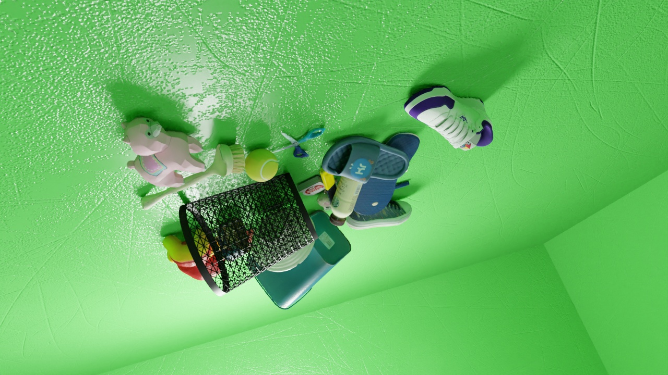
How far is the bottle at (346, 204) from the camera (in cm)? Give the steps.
Edges: (351, 179), (335, 225)
Actual span across the line of sight ~ 11.8 cm
Span in pixels = sqrt((351 - 335)**2 + (225 - 179)**2) = 49 px
Focal length ~ 480 px
Depth = focal length * actual span / span in pixels = 480 * 11.8 / 49 = 115.6 cm
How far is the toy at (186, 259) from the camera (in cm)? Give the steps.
Edges: (197, 229), (215, 275)
Actual span across the line of sight ~ 13.2 cm
Span in pixels = sqrt((215 - 197)**2 + (275 - 229)**2) = 49 px
Depth = focal length * actual span / span in pixels = 480 * 13.2 / 49 = 129.3 cm
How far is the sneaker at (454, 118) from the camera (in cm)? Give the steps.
Edges: (420, 90), (491, 142)
Actual span across the line of sight ~ 18.0 cm
Span in pixels = sqrt((491 - 420)**2 + (142 - 90)**2) = 88 px
Depth = focal length * actual span / span in pixels = 480 * 18.0 / 88 = 98.2 cm
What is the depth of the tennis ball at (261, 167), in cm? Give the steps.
Edges: (244, 165), (278, 165)
Actual span across the line of sight ~ 6.6 cm
Span in pixels = 278 - 244 = 34 px
Depth = focal length * actual span / span in pixels = 480 * 6.6 / 34 = 93.2 cm
